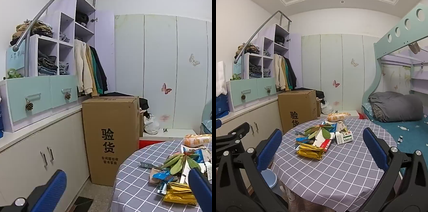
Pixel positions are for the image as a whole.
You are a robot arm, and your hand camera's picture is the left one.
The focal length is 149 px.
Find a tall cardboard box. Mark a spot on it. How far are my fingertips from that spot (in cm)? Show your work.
Where the fingertips would meet: pixel (126, 166), depth ~ 13.1 cm
Tall cardboard box: pixel (110, 138), depth ~ 123.6 cm
Ahead = object depth - fingertip depth = 123.6 - 13.1 = 110.5 cm
Right of the fingertips ~ -13.1 cm
Down from the fingertips ~ 5.0 cm
Distance = sqrt(ahead**2 + right**2 + down**2) = sqrt(110.5**2 + (-13.1)**2 + 5.0**2) = 111.4 cm
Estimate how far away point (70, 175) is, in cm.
109.5
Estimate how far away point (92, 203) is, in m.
1.167
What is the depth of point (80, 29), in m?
1.282
